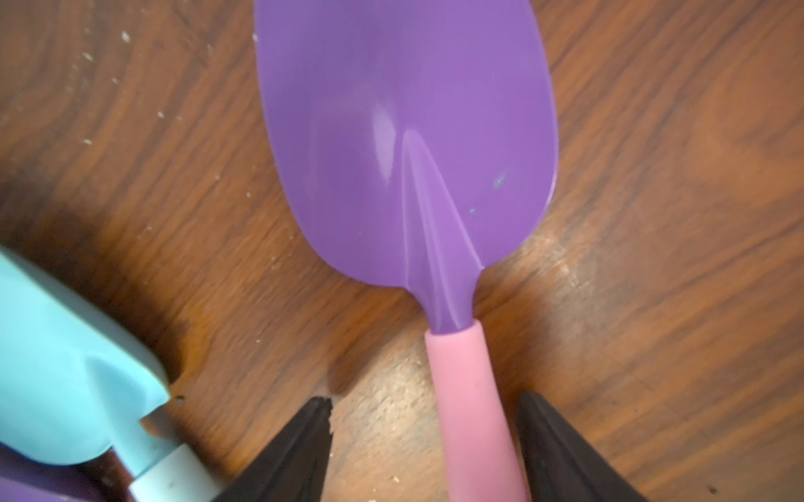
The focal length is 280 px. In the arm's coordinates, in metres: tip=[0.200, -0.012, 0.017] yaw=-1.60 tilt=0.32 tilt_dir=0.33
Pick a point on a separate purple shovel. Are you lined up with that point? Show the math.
Separate purple shovel: pixel (408, 107)
Going straight down, the gripper lands at: (428, 402)
Error right in the image ≈ -0.007 m
Error up in the image ≈ 0.091 m
Image right, in the arm's axes = (cos(yaw), sin(yaw)) = (cos(-1.60), sin(-1.60)) = (-0.029, -1.000)
Image up, in the arm's axes = (-sin(yaw), cos(yaw)) = (1.000, -0.029)
Move = error right * image right + error up * image up = -0.007 * (-0.029, -1.000) + 0.091 * (1.000, -0.029) = (0.091, 0.004) m
Target = tip + move = (0.200, -0.012) + (0.091, 0.004) = (0.291, -0.008) m
Distance to move = sqrt(0.091^2 + 0.004^2) = 0.091 m
Lined up (within 0.02 m)? 0.091 >= 0.02, so no
